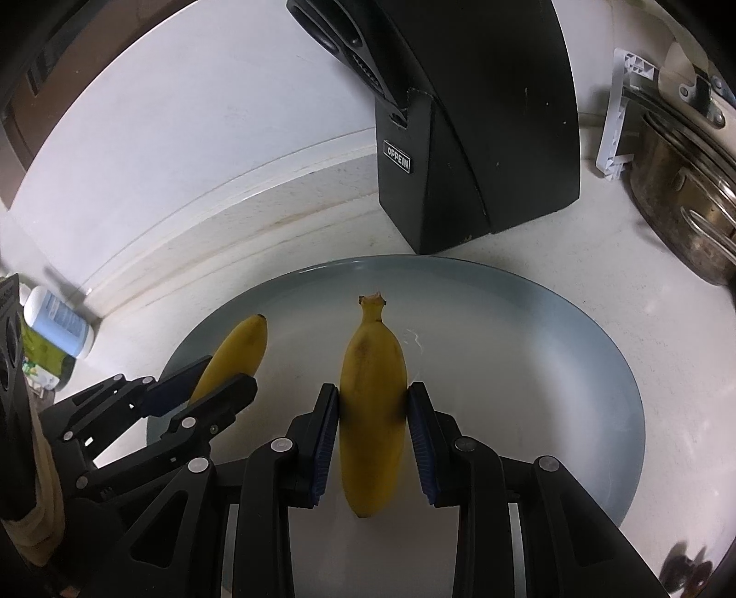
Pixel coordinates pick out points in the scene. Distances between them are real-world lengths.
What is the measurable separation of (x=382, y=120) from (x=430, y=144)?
6.3 centimetres

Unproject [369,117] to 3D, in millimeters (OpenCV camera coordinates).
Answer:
(-3, -176, 206)

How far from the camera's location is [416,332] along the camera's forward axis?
0.554 ft

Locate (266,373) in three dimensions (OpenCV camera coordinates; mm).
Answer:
(-69, 37, 175)

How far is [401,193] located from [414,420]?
0.509ft

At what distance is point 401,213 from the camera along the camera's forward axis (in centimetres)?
20.4

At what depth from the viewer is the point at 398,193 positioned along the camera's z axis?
193mm

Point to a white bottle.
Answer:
[60,322]

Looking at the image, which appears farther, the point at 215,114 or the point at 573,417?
the point at 215,114

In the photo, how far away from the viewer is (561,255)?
18.4cm

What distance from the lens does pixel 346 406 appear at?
107 millimetres

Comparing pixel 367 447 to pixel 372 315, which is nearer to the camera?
pixel 367 447

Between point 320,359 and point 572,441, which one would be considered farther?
point 320,359

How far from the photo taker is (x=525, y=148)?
140 mm

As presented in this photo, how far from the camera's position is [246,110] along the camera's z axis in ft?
0.570

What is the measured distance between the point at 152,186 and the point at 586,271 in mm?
395

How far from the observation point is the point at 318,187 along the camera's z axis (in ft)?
0.803

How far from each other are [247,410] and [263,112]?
0.762ft
